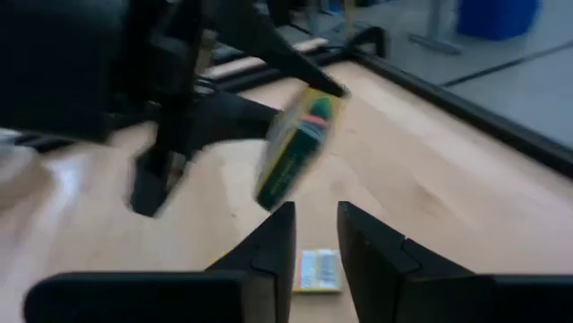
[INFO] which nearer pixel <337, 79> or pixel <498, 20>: pixel <337, 79>
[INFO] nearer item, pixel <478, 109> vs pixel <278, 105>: pixel <478, 109>
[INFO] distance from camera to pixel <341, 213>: 10 cm
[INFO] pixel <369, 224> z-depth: 8 cm
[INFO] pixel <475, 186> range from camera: 28 cm
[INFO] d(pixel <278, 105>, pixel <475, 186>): 30 cm
